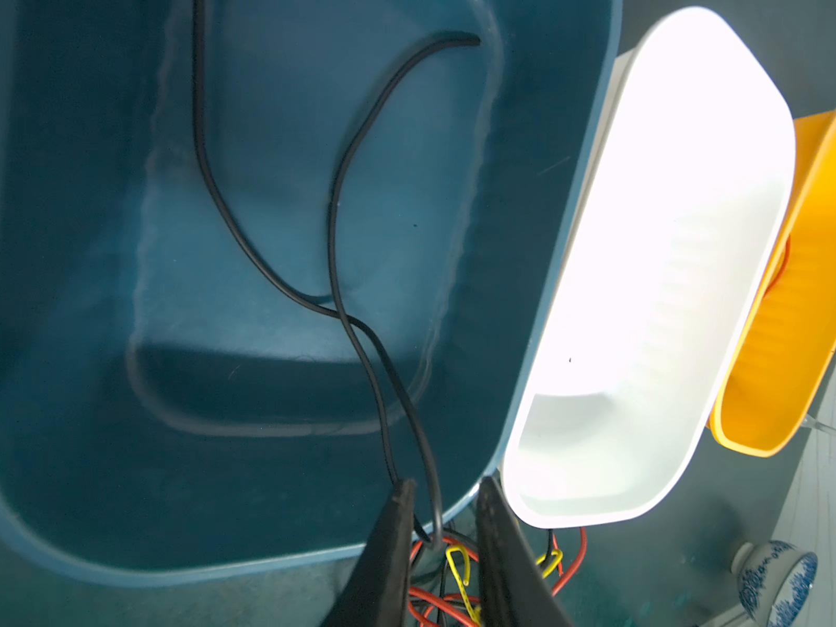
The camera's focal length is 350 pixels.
**Question:** Where does the yellow bin at [834, 227] sit relative to the end effector, in its frame, along all three axes? Round it.
**Answer:** To touch the yellow bin at [834, 227], the robot must shift its gripper 36cm to the right, 0cm up and 25cm forward.

**Question:** State the distance between the gripper fingertips and the blue tub at [165, 438]. Round it.
**Answer:** Right now, the blue tub at [165, 438] is 12cm from the gripper tips.

